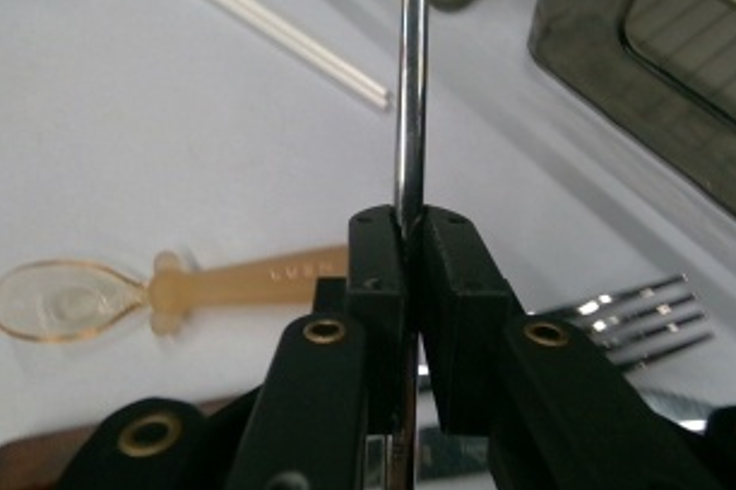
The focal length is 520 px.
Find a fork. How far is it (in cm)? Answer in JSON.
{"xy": [640, 323], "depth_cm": 15.0}
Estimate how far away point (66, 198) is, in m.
0.202
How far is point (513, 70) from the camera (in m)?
0.197
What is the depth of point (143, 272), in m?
0.183
